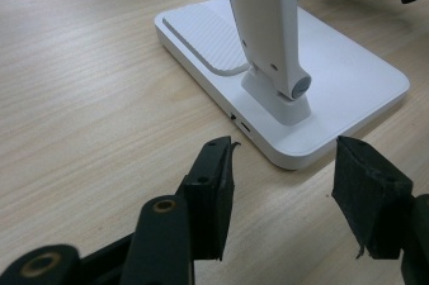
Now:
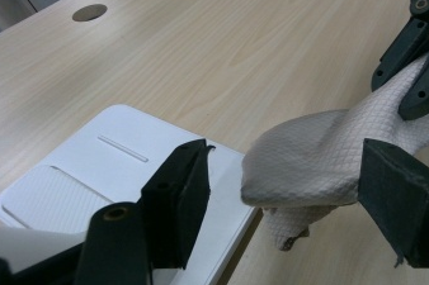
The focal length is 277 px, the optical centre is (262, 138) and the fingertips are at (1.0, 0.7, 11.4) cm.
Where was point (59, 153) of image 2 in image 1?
[218, 2]
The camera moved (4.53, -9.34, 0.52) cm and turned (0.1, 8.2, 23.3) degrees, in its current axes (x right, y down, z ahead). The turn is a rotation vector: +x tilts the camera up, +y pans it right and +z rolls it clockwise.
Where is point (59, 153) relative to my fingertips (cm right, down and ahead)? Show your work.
In image 1: (218, 2)
Lens distortion: small
Corrected for the turn = (218, 2) rotated by (-0.1, -8.2, -23.3) degrees = (124, 34)
Parallax in y = 34 - 153 = -119 px
Pixels from centre = 34 - 138 = -104 px
Depth = (focal length * move down - pixels from centre * move ahead) / parallax = (277 * (-9.34) - (-104) * 0.52) / (-119) = (-2587.18 - (-54.08)) / (-119) = -2533.1 / (-119) = 21.3 cm
Right of the camera ≈ -15.9 cm
Down from the camera ≈ 1.2 cm
Offset = (right, down, depth) - fingertips = (-15.9, 1.2, 21.3) - (1.0, 0.7, 11.4) = (-16.9, 0.5, 9.9) cm
Between the fingers? no
